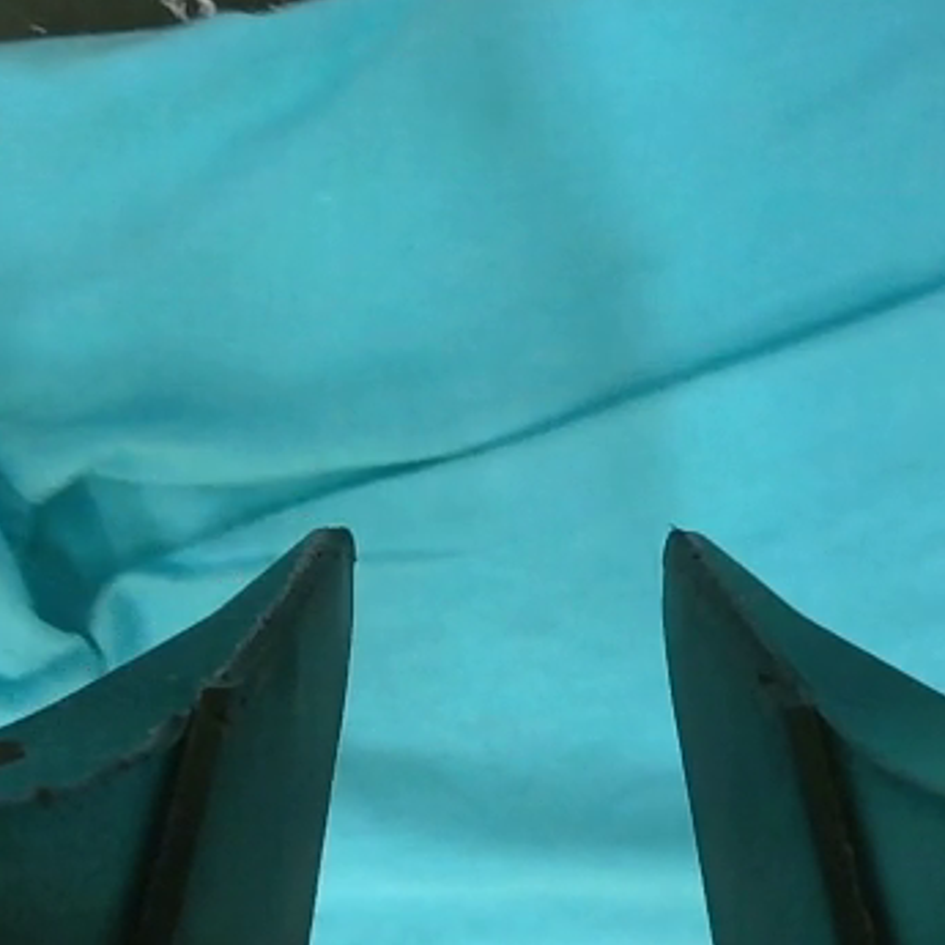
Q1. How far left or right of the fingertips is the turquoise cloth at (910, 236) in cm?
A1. 7.8 cm to the right.

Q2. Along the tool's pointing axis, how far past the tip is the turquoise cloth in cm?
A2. 7.9 cm.

